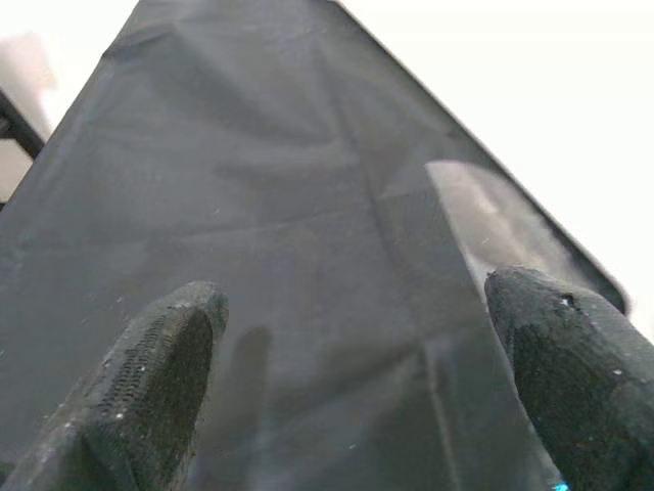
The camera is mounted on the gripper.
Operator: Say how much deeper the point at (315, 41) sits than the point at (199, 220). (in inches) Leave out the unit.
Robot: 3.1
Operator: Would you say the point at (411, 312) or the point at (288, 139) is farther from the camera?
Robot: point at (288, 139)
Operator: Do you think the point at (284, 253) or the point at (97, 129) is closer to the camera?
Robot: point at (284, 253)
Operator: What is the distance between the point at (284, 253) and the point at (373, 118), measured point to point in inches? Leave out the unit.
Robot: 3.7
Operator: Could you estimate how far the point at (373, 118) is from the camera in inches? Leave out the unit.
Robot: 8.8
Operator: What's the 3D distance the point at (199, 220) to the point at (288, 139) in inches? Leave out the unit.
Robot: 2.6
